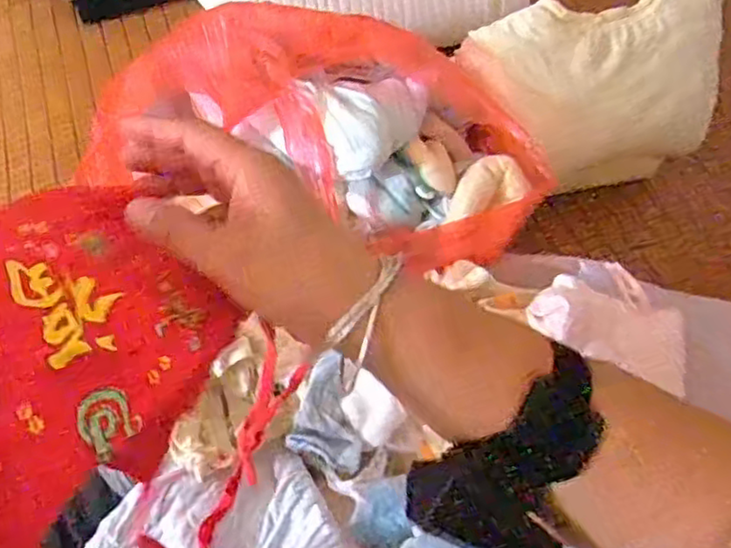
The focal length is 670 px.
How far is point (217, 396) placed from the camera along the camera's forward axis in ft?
1.648

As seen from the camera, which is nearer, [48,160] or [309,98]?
[309,98]

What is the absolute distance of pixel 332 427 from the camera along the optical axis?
1.612 feet

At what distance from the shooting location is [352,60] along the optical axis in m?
0.623

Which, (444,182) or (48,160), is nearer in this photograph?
(444,182)

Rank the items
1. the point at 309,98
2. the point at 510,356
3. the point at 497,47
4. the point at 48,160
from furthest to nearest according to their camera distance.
the point at 48,160, the point at 497,47, the point at 309,98, the point at 510,356

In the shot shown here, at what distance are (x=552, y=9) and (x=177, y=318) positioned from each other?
539 millimetres

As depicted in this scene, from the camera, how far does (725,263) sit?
86.9cm

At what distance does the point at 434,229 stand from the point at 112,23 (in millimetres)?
612

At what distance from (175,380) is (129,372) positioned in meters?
0.020

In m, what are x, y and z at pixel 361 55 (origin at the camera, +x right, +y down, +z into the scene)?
(-0.007, -0.208, 0.624)

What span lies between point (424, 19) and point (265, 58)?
32.2 cm

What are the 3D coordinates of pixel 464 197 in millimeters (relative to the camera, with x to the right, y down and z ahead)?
(83, -71, 617)

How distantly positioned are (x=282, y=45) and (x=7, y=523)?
0.478 metres

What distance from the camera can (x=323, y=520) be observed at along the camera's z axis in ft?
1.447

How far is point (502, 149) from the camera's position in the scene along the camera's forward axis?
2.116 feet

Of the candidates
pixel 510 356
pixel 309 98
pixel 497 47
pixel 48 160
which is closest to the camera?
pixel 510 356

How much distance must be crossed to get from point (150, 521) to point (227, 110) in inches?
14.11

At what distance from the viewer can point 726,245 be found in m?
0.872

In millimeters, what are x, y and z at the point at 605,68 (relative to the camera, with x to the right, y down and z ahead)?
(234, -210, 705)

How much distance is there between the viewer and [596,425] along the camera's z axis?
32.9 cm

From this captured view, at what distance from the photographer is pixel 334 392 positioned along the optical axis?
0.499m
